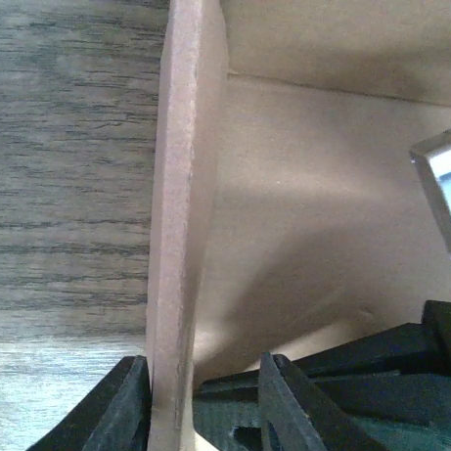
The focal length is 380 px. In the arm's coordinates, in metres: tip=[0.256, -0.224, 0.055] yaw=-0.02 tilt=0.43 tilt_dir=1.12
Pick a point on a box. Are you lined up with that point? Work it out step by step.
Box: at (297, 245)
Where the gripper would land: (183, 333)
Gap right in the image ≈ 0.044 m
Gap up in the image ≈ 0.030 m
Image right, in the arm's axes = (cos(yaw), sin(yaw)) = (cos(-0.02), sin(-0.02)) = (1.000, -0.020)
Image up, in the arm's axes = (-sin(yaw), cos(yaw)) = (0.020, 1.000)
Move = gap right × image right + gap up × image up = 0.044 × (1.000, -0.020) + 0.030 × (0.020, 1.000) = (0.045, 0.029) m
New position = tip + move = (0.256, -0.224) + (0.045, 0.029) = (0.301, -0.195) m
Distance to move = √(0.045² + 0.029²) = 0.054 m
Lined up (within 0.02 m)? 0.054 ≥ 0.02, so no
